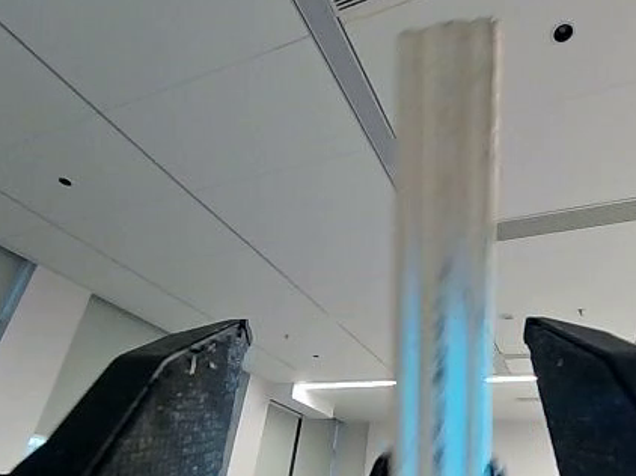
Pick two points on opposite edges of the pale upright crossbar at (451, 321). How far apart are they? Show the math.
Actual size ≈ 2.0 cm
Edges: (395, 320), (491, 322)
Size in pixels = √((491 − 395)² + (322 − 320)²) = 96 px
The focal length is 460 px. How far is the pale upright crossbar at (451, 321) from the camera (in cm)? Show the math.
Depth = focal length × actual size / size in pixels = 460 × 2.0 / 96 = 9.6 cm
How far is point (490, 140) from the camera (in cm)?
9.6
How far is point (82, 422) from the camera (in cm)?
6.0
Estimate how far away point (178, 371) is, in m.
0.072
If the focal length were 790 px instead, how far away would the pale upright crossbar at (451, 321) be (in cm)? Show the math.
Depth = focal length × actual size / size in pixels = 790 × 2.0 / 96 = 16.5 cm
